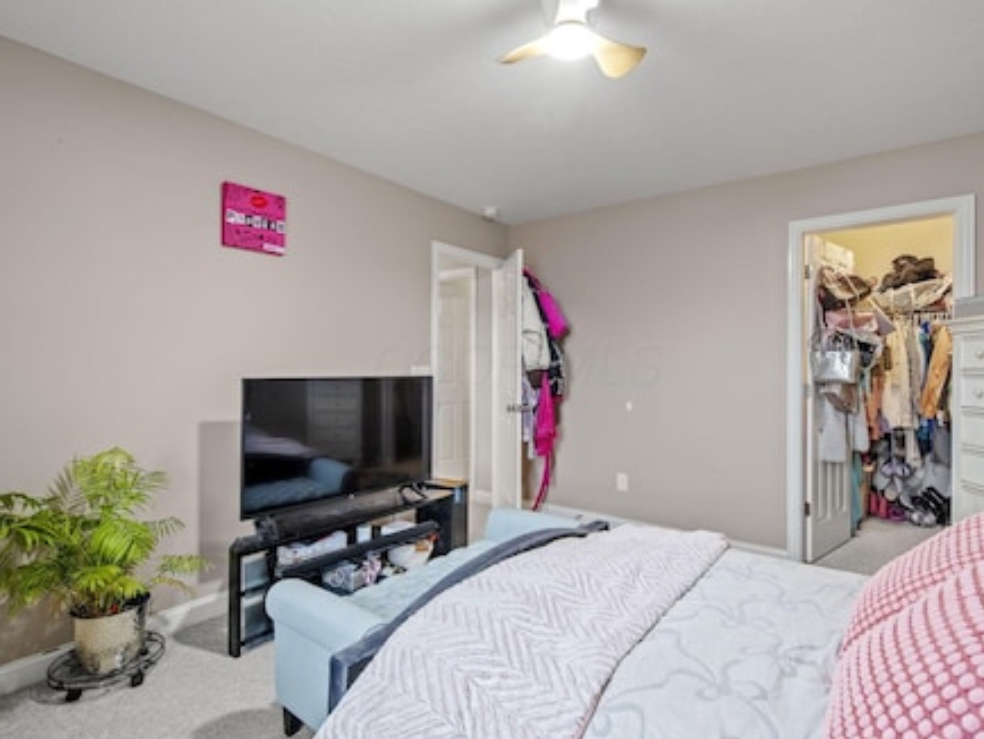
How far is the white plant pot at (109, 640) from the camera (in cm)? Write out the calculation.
Opposite edges: (146, 595), (88, 672)
Actual span ≈ 35.3 cm
Apparent span = √((146 - 88)² + (672 - 595)²) = 96 px
Focal length ≈ 550 px
Depth = focal length · actual span / apparent span = 550 · 35.3 / 96 = 202.2 cm
